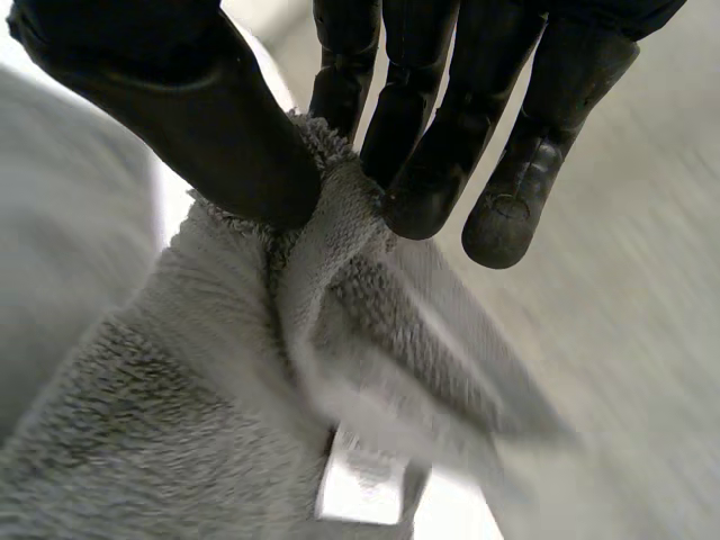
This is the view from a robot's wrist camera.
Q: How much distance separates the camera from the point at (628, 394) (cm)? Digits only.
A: 51.9
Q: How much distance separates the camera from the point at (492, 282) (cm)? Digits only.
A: 61.6
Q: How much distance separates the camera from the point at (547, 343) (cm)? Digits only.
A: 57.0
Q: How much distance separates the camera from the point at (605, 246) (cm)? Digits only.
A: 55.1
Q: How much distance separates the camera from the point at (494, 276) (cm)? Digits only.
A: 61.5
